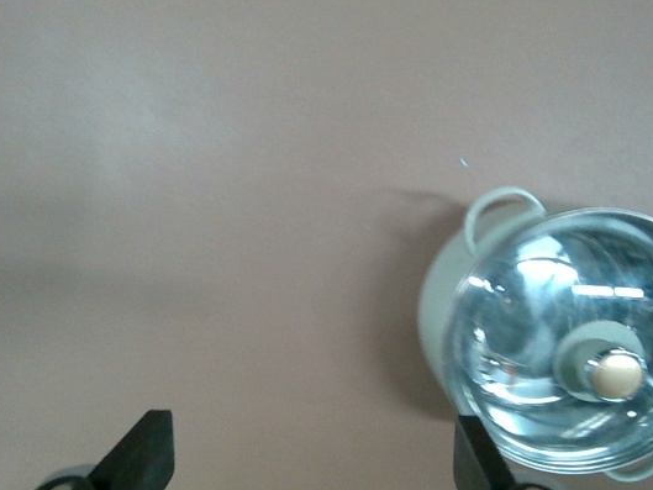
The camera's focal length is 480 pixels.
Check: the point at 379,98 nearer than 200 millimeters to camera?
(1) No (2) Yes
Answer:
1
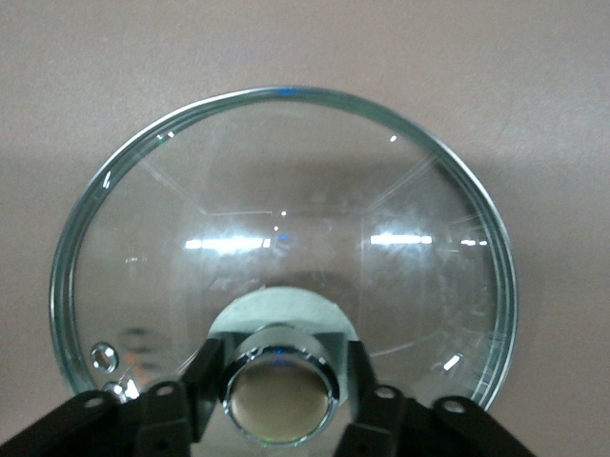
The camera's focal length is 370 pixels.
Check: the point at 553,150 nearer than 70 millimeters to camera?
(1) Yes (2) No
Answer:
2
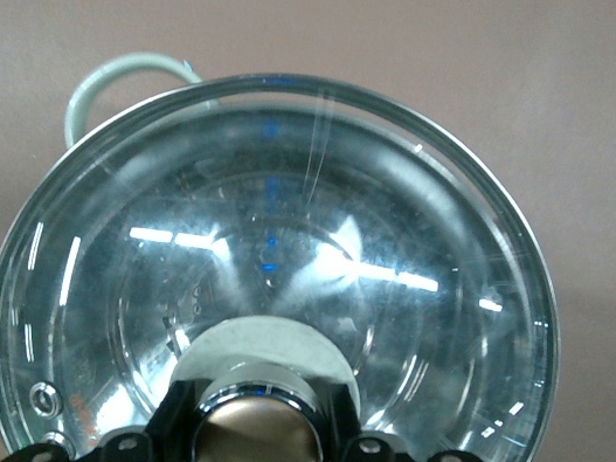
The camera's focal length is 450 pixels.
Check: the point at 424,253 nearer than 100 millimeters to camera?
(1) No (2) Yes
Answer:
1
